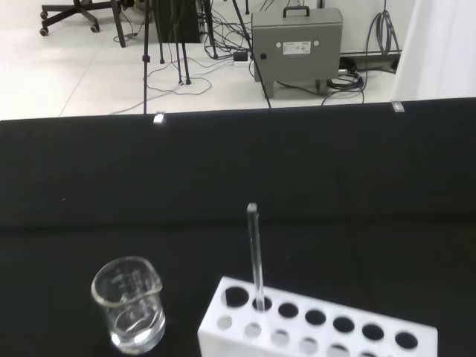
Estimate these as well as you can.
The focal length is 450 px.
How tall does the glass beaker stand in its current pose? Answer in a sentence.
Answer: The glass beaker rises 9.7 centimeters from the table.
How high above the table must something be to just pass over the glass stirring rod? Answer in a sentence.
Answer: Measured up from the table, the highest point of the glass stirring rod is at 24.6 centimeters.
